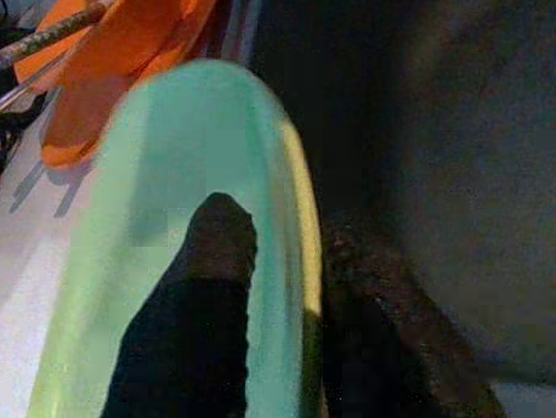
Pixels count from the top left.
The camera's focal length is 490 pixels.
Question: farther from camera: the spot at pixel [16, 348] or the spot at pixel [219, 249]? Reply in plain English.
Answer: In this photo, of the spot at pixel [16, 348] and the spot at pixel [219, 249], the more distant one is the spot at pixel [16, 348].

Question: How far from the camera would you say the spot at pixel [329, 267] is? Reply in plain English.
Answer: Looking through the camera, the spot at pixel [329, 267] is about 7.8 centimetres away.

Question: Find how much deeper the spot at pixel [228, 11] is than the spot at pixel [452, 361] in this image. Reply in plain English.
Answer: Relative to the spot at pixel [452, 361], the spot at pixel [228, 11] is further back by 25.2 centimetres.

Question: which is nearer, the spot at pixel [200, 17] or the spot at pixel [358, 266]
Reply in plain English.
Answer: From the camera's viewpoint, the closer of the spot at pixel [200, 17] and the spot at pixel [358, 266] is the spot at pixel [358, 266].

